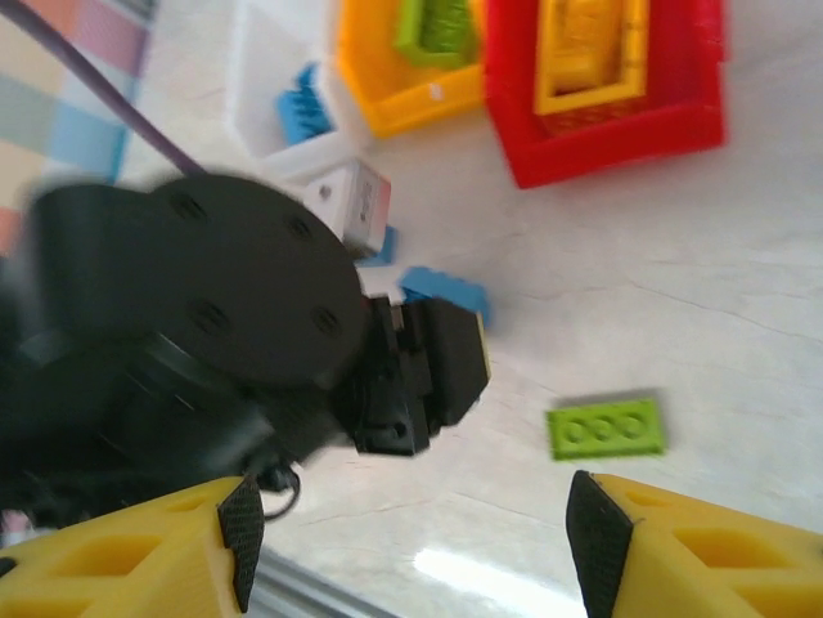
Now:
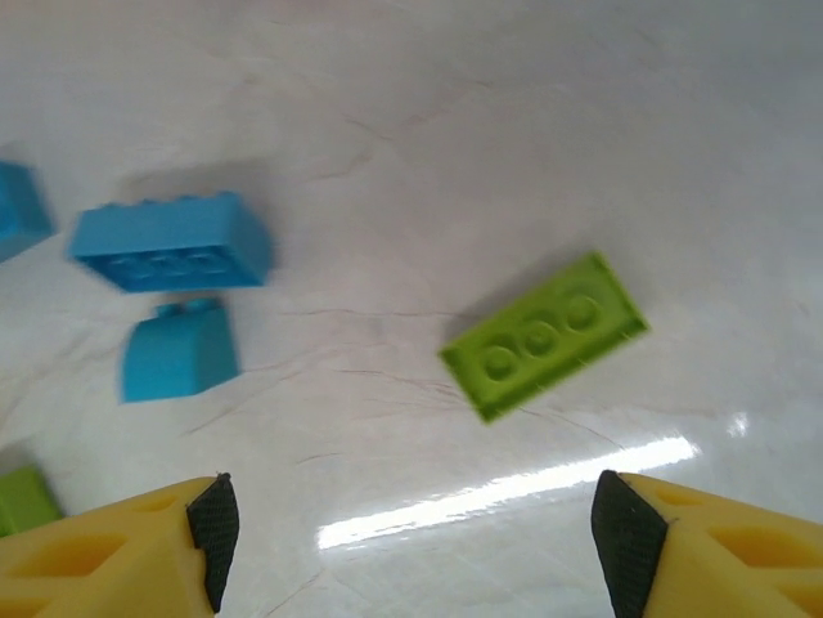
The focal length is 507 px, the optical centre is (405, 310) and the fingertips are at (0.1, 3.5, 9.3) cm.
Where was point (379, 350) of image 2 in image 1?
[518, 398]
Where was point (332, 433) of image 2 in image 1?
[474, 429]
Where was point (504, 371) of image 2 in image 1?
[576, 439]
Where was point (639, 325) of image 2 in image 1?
[660, 451]
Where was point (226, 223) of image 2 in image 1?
[474, 300]
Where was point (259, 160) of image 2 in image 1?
[503, 274]
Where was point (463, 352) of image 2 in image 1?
[558, 419]
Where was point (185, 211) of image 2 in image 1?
[457, 286]
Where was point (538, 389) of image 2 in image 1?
[590, 458]
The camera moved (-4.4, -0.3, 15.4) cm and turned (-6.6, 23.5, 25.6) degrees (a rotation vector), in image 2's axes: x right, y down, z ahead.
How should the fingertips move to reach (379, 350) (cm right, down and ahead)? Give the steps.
Match in image 1: (518, 398)
Lens distortion: small
Without the rotation = (518, 398) rotated by (6.6, -23.5, -25.6) degrees = (327, 329)
Parallax in x = 327 - 379 = -52 px
Pixels from centre = 327 - 405 = -78 px
Depth = (focal length × move right - pixels from centre × move ahead) / parallax = (507 × (-4.4) - (-78) × 15.4) / (-52) = (-2230.8 - (-1201.2)) / (-52) = -1029.6 / (-52) = 19.8 cm
Right of the camera = (x - centre x) × depth / focal length = (379 - 405) × 19.8 / 507 = -1.0 cm
Down from the camera = (y - centre y) × depth / focal length = (350 - 310) × 19.8 / 507 = 1.6 cm
From the fingertips = (right, down, depth) - fingertips = (-1.0, 1.6, 19.8) - (0.1, 3.5, 9.3) = (-1.1, -1.9, 10.5) cm
Would the fingertips close on that exact spot? no
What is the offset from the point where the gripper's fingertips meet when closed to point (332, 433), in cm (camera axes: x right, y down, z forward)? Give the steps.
Match in image 1: (474, 429)
Lens distortion: small
Without the rotation = (474, 429) rotated by (6.6, -23.5, -25.6) degrees = (302, 376)
Parallax in y = 376 - 433 = -57 px
Pixels from centre = 376 - 310 = 66 px
Depth = (focal length × move down - pixels from centre × move ahead) / parallax = (507 × (-0.3) - 66 × 15.4) / (-57) = (-152.1 - 1016.4) / (-57) = -1168.5 / (-57) = 20.5 cm
Right of the camera = (x - centre x) × depth / focal length = (332 - 405) × 20.5 / 507 = -3.0 cm
Down from the camera = (y - centre y) × depth / focal length = (433 - 310) × 20.5 / 507 = 5.0 cm
From the fingertips = (right, down, depth) - fingertips = (-3.0, 5.0, 20.5) - (0.1, 3.5, 9.3) = (-3.1, 1.5, 11.2) cm
Would the fingertips close on that exact spot? no
